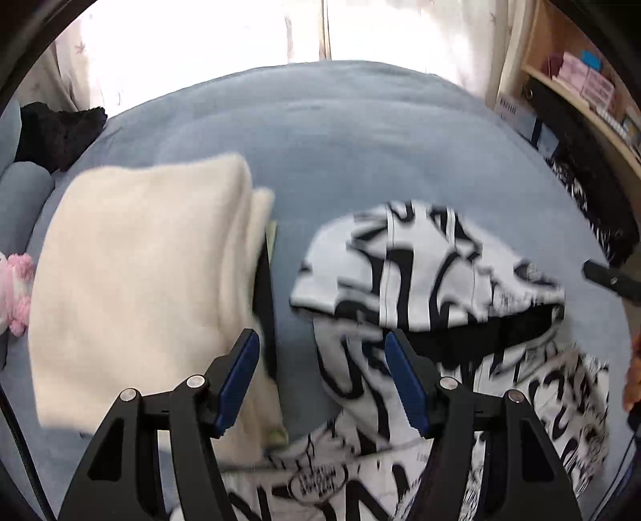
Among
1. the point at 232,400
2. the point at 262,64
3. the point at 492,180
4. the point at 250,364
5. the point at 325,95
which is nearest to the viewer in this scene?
the point at 232,400

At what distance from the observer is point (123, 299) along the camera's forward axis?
149 mm

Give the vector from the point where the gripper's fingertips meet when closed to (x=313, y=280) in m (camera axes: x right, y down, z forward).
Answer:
(-0.005, -0.028, 0.081)

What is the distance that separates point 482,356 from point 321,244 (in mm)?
192

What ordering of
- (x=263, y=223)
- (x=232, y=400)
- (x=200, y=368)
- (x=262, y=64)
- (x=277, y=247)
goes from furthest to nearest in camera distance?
(x=262, y=64), (x=277, y=247), (x=263, y=223), (x=200, y=368), (x=232, y=400)

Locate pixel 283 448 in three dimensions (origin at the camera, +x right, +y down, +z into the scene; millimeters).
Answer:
(-31, 147, 167)

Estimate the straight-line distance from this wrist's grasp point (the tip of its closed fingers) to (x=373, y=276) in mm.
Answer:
95

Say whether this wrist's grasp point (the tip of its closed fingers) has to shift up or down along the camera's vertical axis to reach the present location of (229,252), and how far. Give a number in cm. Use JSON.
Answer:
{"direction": "up", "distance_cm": 4.9}

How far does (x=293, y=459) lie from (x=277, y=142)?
0.434 m

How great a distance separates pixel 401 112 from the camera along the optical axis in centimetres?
44.9

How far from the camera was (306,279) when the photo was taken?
0.703 feet

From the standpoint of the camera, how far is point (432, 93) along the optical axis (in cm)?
53.5

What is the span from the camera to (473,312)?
0.183m

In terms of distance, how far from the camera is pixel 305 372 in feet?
0.712

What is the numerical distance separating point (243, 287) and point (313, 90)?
56.3cm

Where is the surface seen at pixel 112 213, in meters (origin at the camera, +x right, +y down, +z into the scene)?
(-0.216, -0.062, 0.184)

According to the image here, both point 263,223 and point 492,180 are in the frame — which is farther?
point 492,180

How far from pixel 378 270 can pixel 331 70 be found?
743 millimetres

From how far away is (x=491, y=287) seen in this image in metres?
0.208

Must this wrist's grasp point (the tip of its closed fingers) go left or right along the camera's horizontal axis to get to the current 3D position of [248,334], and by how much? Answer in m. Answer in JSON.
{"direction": "left", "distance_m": 0.032}

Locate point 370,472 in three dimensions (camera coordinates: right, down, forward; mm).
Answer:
(44, 173, 158)

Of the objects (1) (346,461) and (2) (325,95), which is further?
(2) (325,95)

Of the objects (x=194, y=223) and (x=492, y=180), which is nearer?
(x=194, y=223)

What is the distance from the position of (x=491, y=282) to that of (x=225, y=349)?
251 millimetres

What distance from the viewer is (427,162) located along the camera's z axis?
0.363m

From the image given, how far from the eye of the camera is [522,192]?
35.4cm

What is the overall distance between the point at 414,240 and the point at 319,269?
0.311 ft
